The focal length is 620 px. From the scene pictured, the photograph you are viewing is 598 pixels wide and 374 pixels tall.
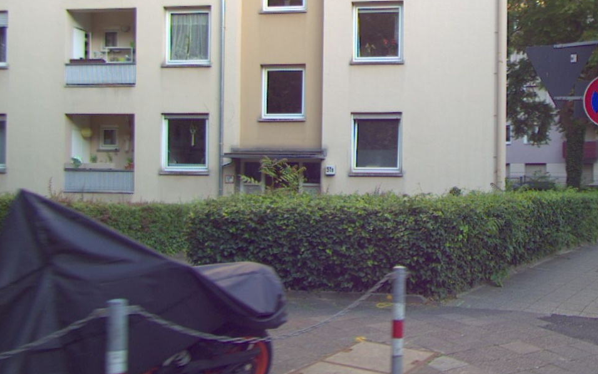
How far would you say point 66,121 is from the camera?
1828cm

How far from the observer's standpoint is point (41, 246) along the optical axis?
3048 mm

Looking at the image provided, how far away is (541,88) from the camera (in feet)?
23.1

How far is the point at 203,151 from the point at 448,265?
10.6 m

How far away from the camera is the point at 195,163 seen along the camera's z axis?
56.3 feet

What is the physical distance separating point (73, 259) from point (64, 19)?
16.7 metres

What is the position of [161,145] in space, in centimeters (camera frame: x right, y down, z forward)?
(-363, -110, 1742)

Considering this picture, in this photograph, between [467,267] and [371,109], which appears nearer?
[467,267]

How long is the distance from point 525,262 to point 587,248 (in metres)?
2.89

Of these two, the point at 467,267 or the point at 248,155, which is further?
the point at 248,155

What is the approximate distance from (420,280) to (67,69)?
44.9 ft

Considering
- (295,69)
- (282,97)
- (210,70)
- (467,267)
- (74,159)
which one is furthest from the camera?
(282,97)

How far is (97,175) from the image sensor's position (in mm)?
17825

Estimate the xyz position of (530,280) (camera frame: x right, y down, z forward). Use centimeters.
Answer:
(335, 132, 859)

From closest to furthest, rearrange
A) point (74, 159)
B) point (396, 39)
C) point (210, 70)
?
point (396, 39) → point (210, 70) → point (74, 159)

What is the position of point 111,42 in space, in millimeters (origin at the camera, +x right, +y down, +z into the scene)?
(-5312, -3994, 18705)

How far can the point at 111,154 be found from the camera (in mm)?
19041

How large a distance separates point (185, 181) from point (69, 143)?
382 centimetres

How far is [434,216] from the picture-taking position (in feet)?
24.0

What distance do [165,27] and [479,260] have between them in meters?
12.0

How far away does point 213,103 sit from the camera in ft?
55.3

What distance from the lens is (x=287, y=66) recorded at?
16.8 m

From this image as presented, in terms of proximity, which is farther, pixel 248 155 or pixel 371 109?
pixel 248 155
